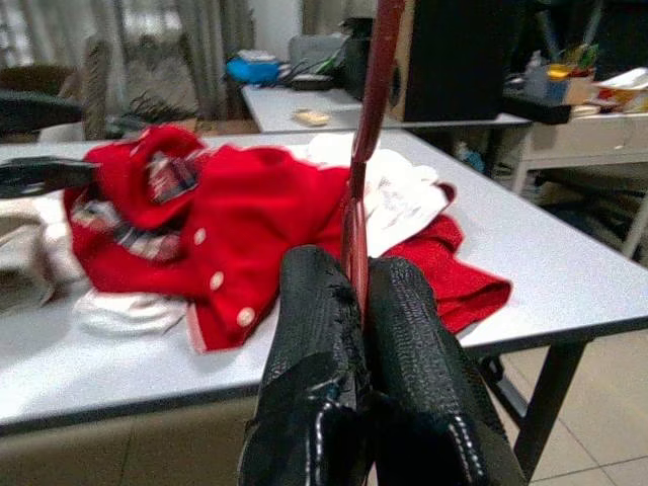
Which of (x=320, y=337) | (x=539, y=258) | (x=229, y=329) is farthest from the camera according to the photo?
(x=539, y=258)

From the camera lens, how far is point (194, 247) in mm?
324

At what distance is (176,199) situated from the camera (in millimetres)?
355

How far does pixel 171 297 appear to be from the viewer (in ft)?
1.07

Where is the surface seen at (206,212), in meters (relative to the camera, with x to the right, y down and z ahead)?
(-0.094, -0.022, 0.324)

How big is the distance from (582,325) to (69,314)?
409mm

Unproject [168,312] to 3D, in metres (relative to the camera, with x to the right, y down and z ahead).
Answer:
(-0.121, 0.057, 0.316)

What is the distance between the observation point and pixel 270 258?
0.32 metres

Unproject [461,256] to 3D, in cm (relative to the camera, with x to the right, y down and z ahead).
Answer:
(13.9, 1.8, 41.2)

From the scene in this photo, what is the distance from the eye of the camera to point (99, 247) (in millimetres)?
338

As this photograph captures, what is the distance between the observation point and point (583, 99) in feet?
3.53

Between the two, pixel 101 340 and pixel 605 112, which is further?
pixel 605 112

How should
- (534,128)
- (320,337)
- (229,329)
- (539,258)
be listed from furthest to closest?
(534,128) → (539,258) → (229,329) → (320,337)

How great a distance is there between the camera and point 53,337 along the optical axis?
0.977 feet

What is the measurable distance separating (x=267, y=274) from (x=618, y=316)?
29.0 cm

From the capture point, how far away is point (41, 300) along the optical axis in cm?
33.6

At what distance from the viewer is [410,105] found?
0.96 metres

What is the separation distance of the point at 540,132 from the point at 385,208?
0.80 meters

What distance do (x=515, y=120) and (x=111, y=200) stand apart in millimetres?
964

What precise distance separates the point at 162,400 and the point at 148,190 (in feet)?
0.61

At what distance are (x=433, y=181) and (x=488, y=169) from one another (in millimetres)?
686

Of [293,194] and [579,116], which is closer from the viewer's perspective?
[293,194]

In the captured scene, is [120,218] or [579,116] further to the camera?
[579,116]
